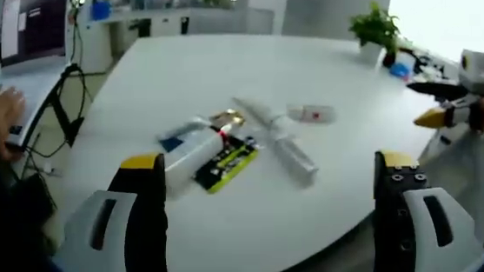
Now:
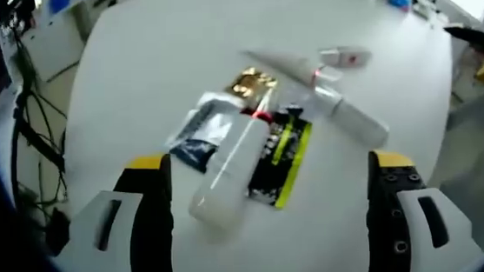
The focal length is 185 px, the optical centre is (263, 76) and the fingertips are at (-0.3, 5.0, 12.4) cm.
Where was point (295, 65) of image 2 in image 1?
[262, 111]
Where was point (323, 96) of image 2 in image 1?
[272, 134]
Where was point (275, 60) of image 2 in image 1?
[251, 106]
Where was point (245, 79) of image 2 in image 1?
[225, 114]
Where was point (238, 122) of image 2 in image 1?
[205, 133]
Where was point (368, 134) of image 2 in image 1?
[297, 167]
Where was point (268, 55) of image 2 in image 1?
[247, 102]
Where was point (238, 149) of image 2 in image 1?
[199, 149]
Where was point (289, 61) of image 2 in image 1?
[259, 108]
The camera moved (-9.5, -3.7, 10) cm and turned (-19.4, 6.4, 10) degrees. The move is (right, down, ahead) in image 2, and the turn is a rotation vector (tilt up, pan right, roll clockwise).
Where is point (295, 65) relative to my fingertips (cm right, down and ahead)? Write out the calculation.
Match in image 1: (262, 111)
Lens distortion: small
With the camera's turn undone = (262, 111) rotated by (19.4, -6.4, -10) degrees = (242, 49)
Disparity in x = 242 - 295 = -53 px
Pixels from centre = 242 - 263 = -21 px
Depth = (focal length * move right - pixels from centre * move ahead) / disparity = (185 * (-9.5) - (-21) * 10) / (-53) = (-1757.5 - (-210)) / (-53) = -1547.5 / (-53) = 29.2 cm
Right of the camera ≈ 5.2 cm
Down from the camera ≈ -1.7 cm
From the fingertips = (right, down, depth) - fingertips = (5.2, -1.7, 29.2) - (-0.3, 5.0, 12.4) = (5.5, -6.7, 16.8) cm
Between the fingers? no
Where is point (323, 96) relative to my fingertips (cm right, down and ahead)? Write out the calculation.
Match in image 1: (272, 134)
Lens distortion: small
With the camera's turn undone = (272, 134) rotated by (19.4, -6.4, -10) degrees = (255, 69)
Disparity in x = 255 - 323 = -68 px
Pixels from centre = 255 - 263 = -8 px
Depth = (focal length * move right - pixels from centre * move ahead) / disparity = (185 * (-9.5) - (-8) * 10) / (-68) = (-1757.5 - (-80)) / (-68) = -1677.5 / (-68) = 24.7 cm
Right of the camera ≈ 8.4 cm
Down from the camera ≈ 2.9 cm
From the fingertips = (right, down, depth) - fingertips = (8.4, 2.9, 24.7) - (-0.3, 5.0, 12.4) = (8.7, -2.1, 12.3) cm
Between the fingers? no
